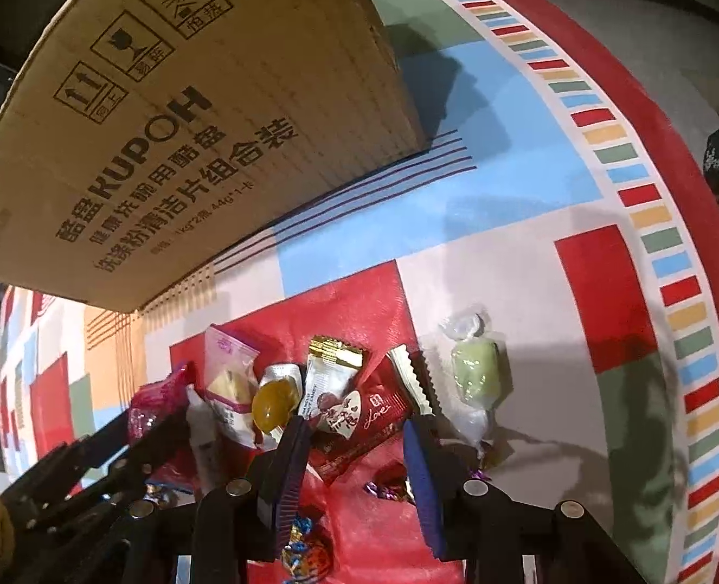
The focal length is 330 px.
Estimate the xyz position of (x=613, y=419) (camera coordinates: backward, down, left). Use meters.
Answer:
(-0.101, 0.049, -0.106)

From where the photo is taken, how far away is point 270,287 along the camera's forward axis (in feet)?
0.57

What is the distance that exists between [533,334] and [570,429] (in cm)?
4.3

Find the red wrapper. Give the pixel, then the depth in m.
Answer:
[367,422], 0.114 m

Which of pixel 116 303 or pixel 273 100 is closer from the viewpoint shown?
pixel 273 100

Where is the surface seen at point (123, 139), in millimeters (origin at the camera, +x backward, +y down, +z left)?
(-91, -59, 85)

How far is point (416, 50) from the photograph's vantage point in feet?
0.60

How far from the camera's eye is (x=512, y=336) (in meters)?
0.13

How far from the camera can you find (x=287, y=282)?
0.17m

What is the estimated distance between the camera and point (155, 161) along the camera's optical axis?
0.11 metres

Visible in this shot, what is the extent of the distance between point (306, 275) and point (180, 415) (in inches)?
4.05

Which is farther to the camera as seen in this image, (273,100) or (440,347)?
(440,347)

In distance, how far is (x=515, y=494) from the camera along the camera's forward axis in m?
0.11

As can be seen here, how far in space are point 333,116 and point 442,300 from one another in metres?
0.09

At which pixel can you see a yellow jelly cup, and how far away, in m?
[273, 406], 0.142 m

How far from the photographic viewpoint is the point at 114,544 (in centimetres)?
4.1

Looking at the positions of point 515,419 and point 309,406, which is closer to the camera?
point 515,419

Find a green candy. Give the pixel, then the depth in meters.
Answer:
(476, 376), 0.119 meters

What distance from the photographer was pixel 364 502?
0.426 feet

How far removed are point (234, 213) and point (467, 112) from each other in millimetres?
134
